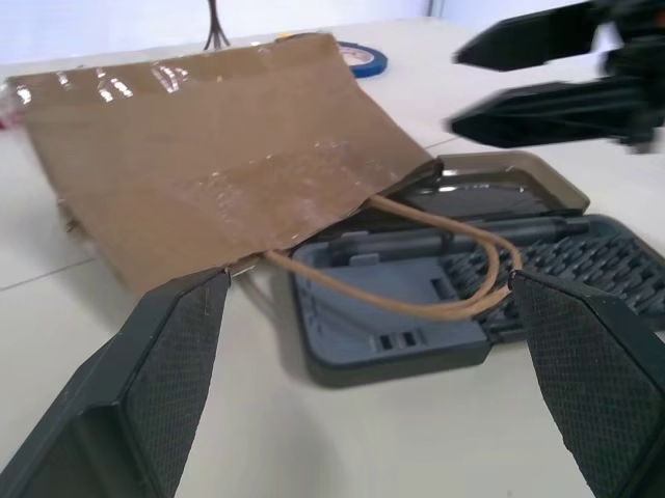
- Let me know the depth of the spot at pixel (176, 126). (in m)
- roughly 0.224 m
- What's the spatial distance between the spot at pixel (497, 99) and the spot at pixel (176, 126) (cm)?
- roughly 16.3 cm
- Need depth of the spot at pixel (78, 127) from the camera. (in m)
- roughly 0.197 m
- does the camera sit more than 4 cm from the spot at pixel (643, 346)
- yes
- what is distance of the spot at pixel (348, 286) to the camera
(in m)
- roughly 0.185 m
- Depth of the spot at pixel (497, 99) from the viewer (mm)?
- roughly 182 mm
